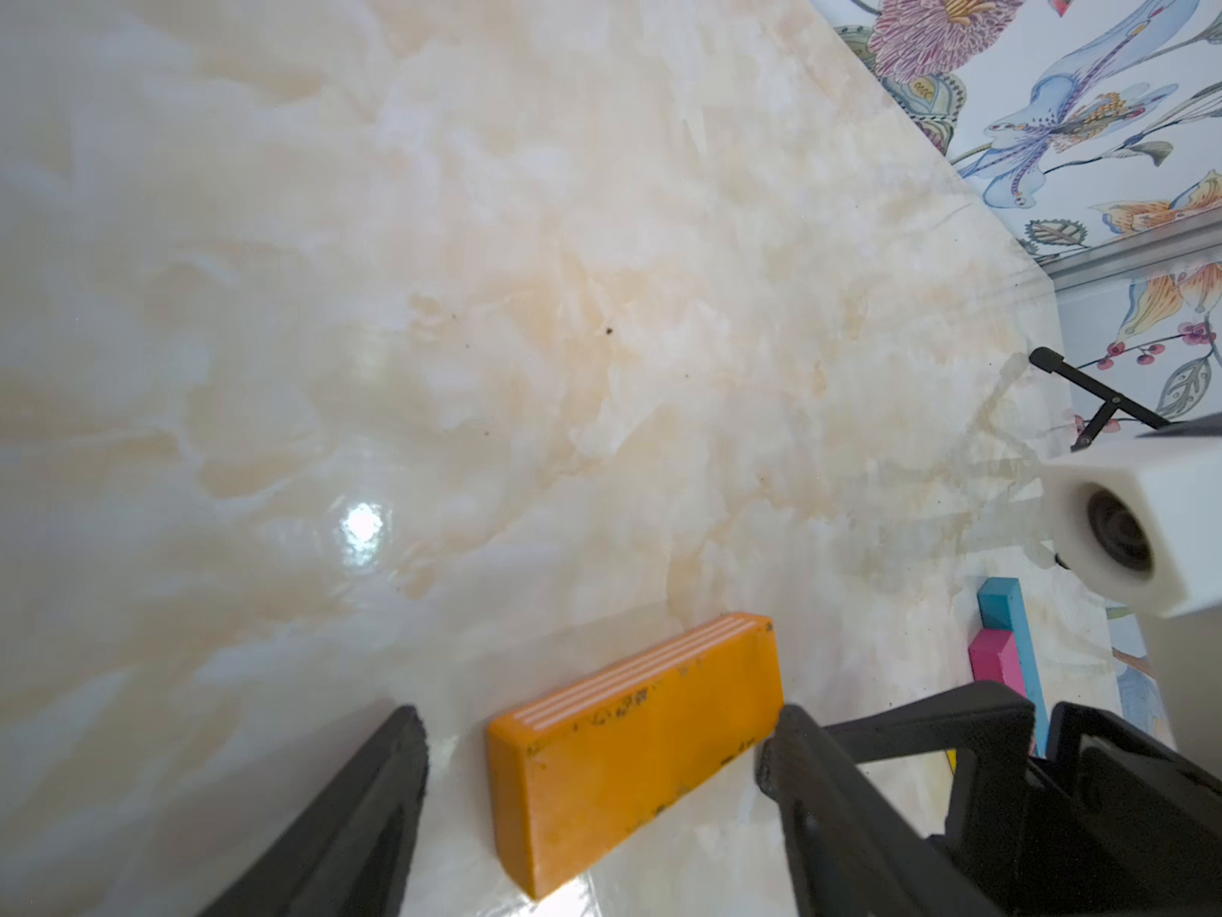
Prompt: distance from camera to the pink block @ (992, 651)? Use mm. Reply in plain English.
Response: The z-distance from the camera to the pink block @ (992, 651) is 273 millimetres.

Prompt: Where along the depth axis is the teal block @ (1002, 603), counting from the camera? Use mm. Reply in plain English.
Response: From the lens, the teal block @ (1002, 603) is about 293 millimetres away.

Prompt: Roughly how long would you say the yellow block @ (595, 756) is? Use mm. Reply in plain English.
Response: Measured end to end, the yellow block @ (595, 756) is approximately 86 millimetres.

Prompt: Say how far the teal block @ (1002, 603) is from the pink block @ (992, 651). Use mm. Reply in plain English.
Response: The teal block @ (1002, 603) and the pink block @ (992, 651) are 34 millimetres apart.

